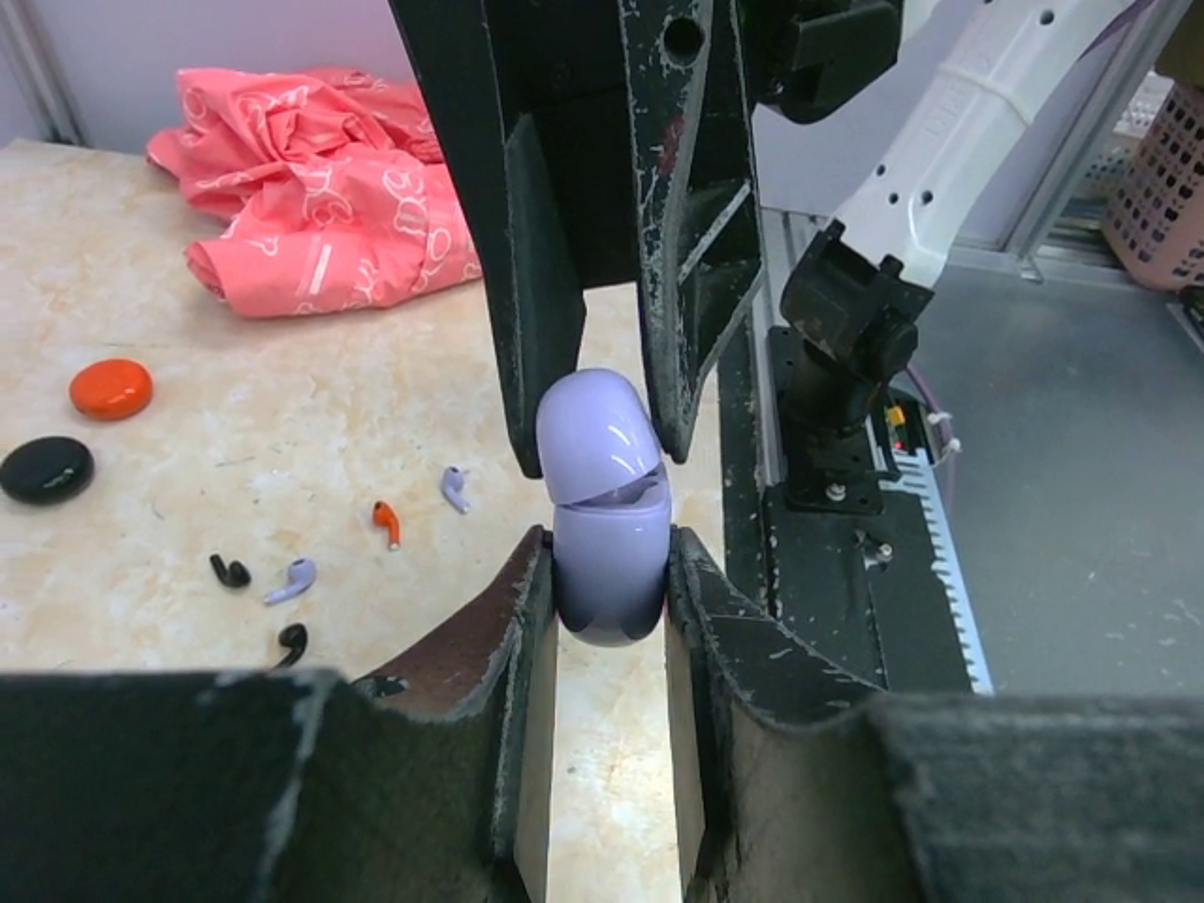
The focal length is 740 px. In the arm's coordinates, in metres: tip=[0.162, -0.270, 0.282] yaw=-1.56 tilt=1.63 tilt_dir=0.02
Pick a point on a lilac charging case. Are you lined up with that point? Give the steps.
Lilac charging case: pixel (599, 450)
Where the gripper would land, going straight down: (616, 547)
Gap right in the picture ≈ -0.005 m
Gap up in the picture ≈ -0.006 m (measured parallel to the ground, though from here the point appears above the landing spot)
Picture right, in the arm's axes = (cos(yaw), sin(yaw)) = (cos(-1.56), sin(-1.56)) = (0.011, -1.000)
Picture up, in the arm's axes = (-sin(yaw), cos(yaw)) = (1.000, 0.011)
Move = gap right × picture right + gap up × picture up = -0.005 × (0.011, -1.000) + (-0.006) × (1.000, 0.011) = (-0.006, 0.005) m
Goal = tip + move = (0.162, -0.270) + (-0.006, 0.005) = (0.156, -0.265) m
Distance to move = √((-0.006)² + 0.005²) = 0.008 m
Lined up (within 0.02 m)? 0.008 < 0.02, so yes
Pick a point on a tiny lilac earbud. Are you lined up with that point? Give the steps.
Tiny lilac earbud: pixel (303, 572)
Where the gripper would land, going straight down: (616, 547)
Gap right in the picture ≈ -0.173 m
Gap up in the picture ≈ 0.154 m (measured parallel to the ground, though from here the point appears below the landing spot)
Picture right, in the arm's axes = (cos(yaw), sin(yaw)) = (cos(-1.56), sin(-1.56)) = (0.011, -1.000)
Picture up, in the arm's axes = (-sin(yaw), cos(yaw)) = (1.000, 0.011)
Move = gap right × picture right + gap up × picture up = -0.173 × (0.011, -1.000) + 0.154 × (1.000, 0.011) = (0.152, 0.175) m
Goal = tip + move = (0.162, -0.270) + (0.152, 0.175) = (0.314, -0.095) m
Distance to move = √(0.152² + 0.175²) = 0.232 m
Lined up (within 0.02 m)? 0.232 ≥ 0.02, so no
